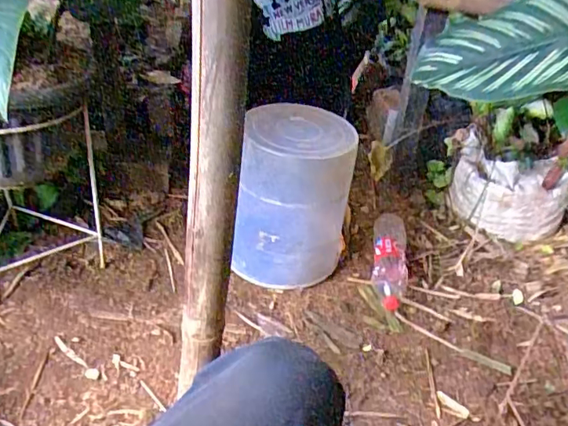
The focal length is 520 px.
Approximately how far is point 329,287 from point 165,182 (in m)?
0.577

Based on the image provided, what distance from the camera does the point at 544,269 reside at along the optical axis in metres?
1.329

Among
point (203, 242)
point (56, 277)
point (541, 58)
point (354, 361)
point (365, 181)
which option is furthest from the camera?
point (365, 181)

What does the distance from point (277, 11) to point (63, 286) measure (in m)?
0.949

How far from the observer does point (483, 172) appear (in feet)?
4.551

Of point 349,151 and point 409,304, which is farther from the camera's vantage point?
point 409,304

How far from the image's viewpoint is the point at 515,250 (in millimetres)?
1410

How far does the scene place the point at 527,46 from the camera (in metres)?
0.559

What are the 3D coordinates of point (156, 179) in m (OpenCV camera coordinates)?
(-0.365, -0.097, 1.490)

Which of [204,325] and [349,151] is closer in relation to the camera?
[204,325]

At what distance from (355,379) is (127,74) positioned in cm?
119.3

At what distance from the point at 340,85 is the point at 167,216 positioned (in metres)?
0.931

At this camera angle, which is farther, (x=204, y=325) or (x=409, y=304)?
(x=409, y=304)

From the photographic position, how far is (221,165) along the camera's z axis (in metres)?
0.630

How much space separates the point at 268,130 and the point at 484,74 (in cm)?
59.6

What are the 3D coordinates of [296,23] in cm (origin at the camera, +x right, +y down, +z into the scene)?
(3.7, -57.6, 155.7)

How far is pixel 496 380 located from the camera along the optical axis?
1.041 metres

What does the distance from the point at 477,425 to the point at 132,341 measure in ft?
2.251

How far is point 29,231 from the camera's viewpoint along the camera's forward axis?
1228 millimetres

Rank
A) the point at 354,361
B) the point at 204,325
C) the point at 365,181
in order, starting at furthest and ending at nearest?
the point at 365,181 > the point at 354,361 > the point at 204,325

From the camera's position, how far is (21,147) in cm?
89.2

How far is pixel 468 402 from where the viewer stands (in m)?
0.999

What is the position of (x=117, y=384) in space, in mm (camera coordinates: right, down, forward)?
(-305, 314, 963)
